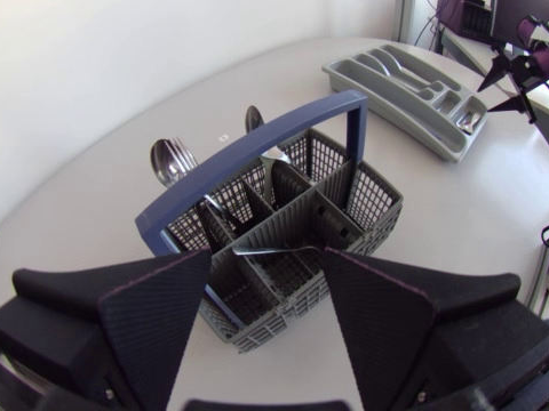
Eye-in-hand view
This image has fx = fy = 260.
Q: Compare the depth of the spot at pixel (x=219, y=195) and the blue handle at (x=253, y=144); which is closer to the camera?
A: blue handle at (x=253, y=144)
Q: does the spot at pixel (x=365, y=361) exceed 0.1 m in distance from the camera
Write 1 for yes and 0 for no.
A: 0
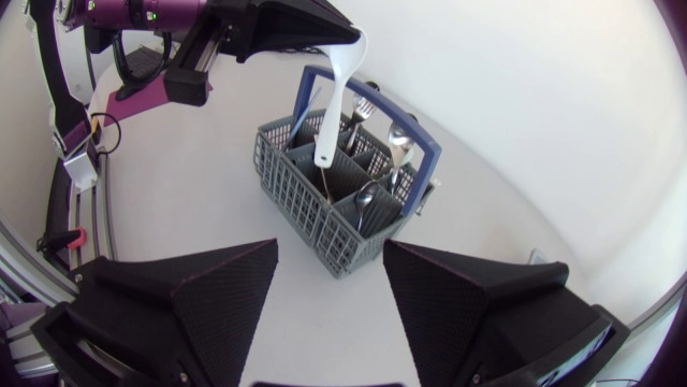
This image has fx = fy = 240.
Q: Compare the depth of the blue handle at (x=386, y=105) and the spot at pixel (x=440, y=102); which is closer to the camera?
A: blue handle at (x=386, y=105)
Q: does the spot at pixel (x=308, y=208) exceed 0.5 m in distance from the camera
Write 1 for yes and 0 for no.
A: 0
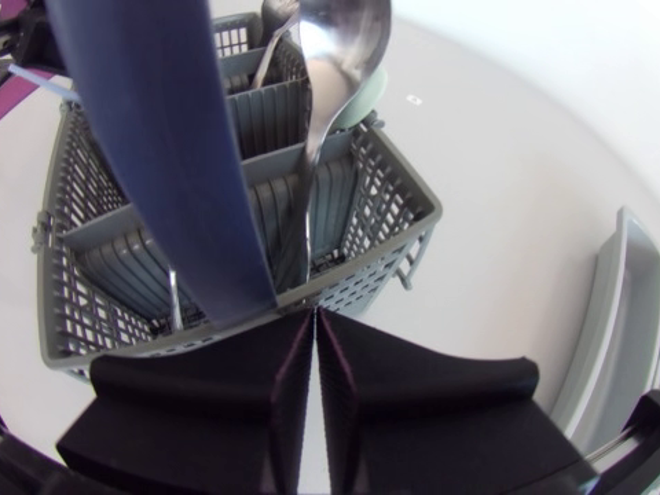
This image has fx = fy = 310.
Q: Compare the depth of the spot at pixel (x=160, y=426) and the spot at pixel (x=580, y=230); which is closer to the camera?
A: spot at pixel (x=160, y=426)
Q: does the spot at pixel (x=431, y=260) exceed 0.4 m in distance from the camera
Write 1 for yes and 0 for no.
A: 0
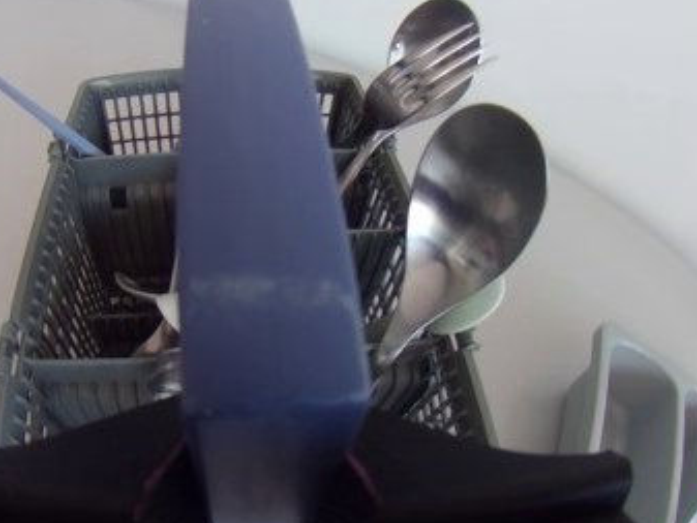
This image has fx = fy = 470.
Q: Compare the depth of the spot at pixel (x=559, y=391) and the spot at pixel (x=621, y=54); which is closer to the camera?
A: spot at pixel (x=559, y=391)
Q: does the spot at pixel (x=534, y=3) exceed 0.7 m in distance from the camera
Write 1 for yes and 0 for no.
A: 0
